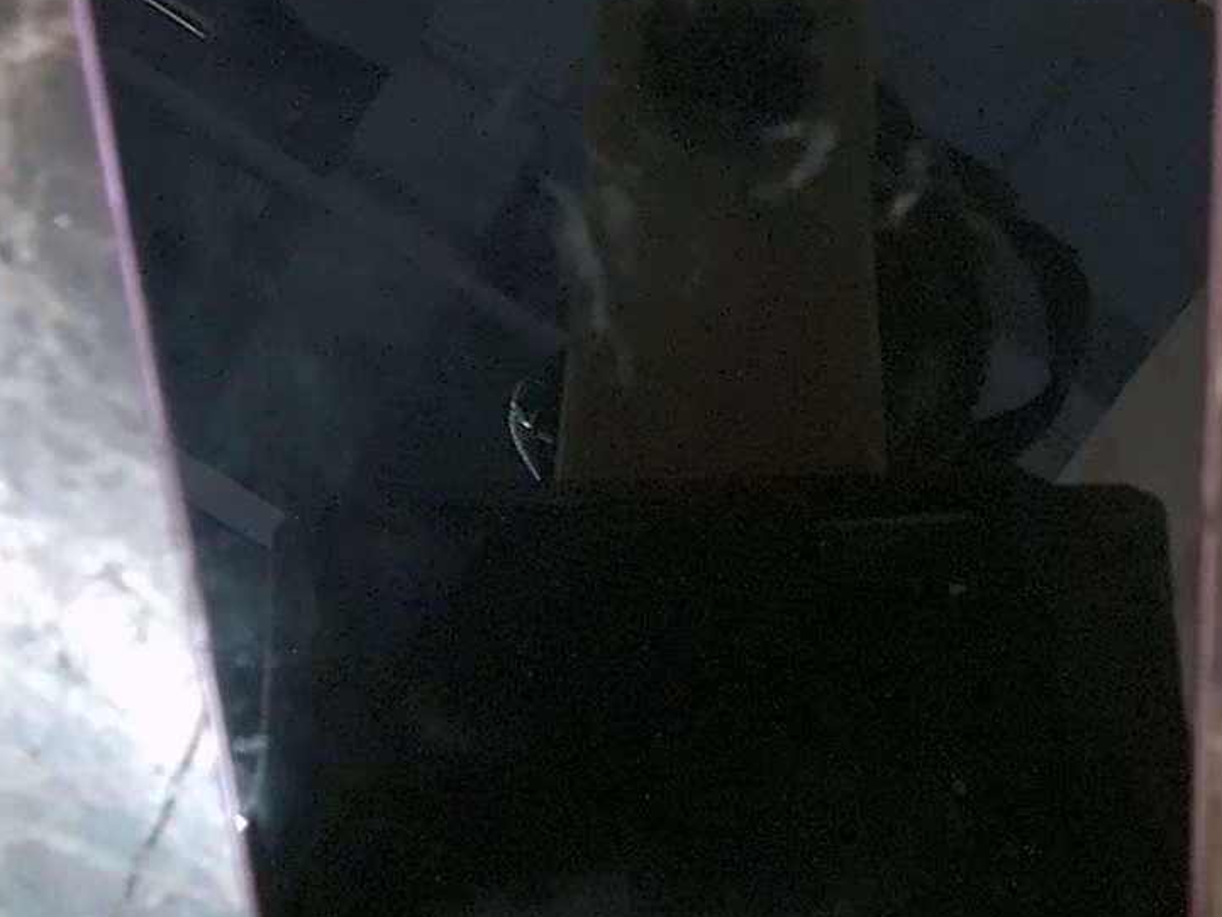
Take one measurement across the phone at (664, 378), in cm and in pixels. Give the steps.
Actual size ≈ 7.6 cm
Edge pixels: (157, 382), (1204, 375)
Size in pixels = √((1204 − 157)² + (382 − 375)²) = 1047 px
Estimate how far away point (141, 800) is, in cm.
9.2
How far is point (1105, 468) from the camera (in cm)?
8.5
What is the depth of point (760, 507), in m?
0.083
